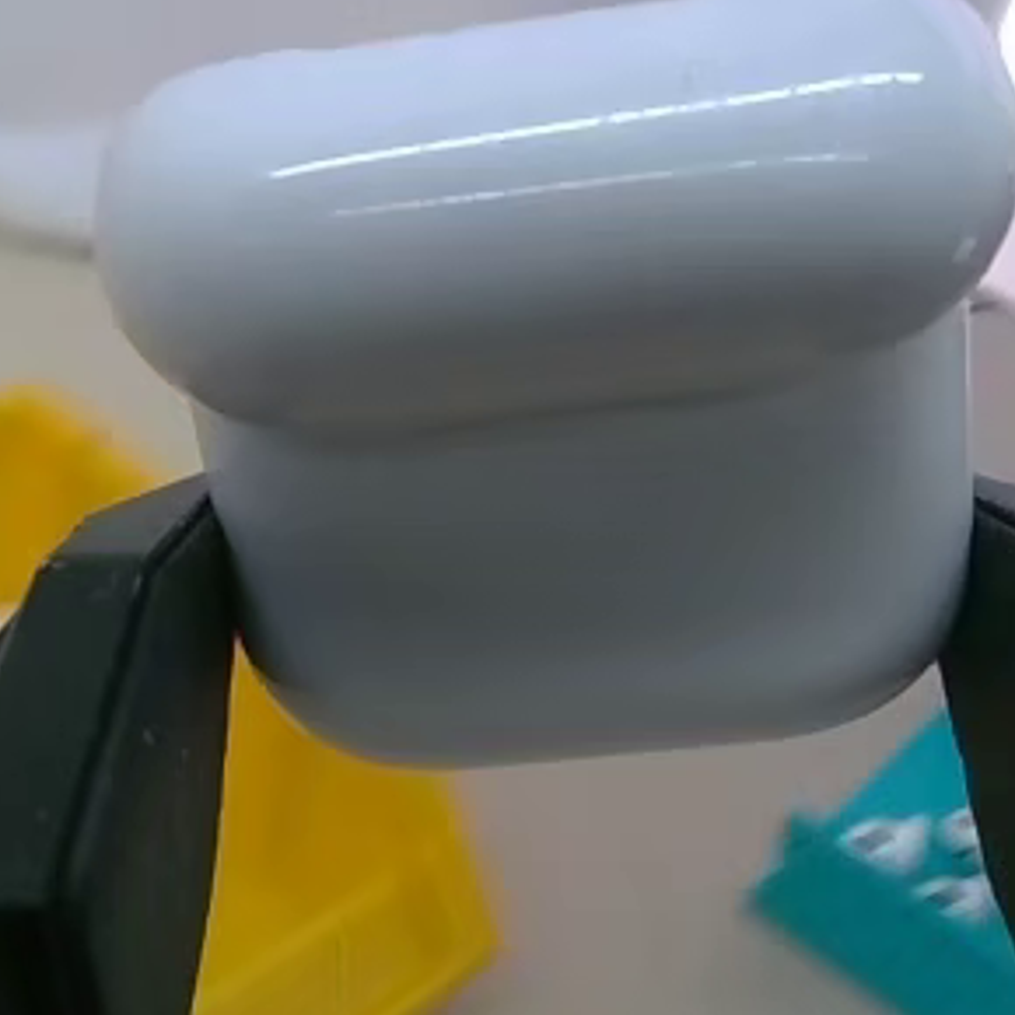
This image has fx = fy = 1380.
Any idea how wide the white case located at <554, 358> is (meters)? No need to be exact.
About 0.05 meters.
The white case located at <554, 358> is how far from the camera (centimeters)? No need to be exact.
Roughly 8 centimeters from the viewpoint.
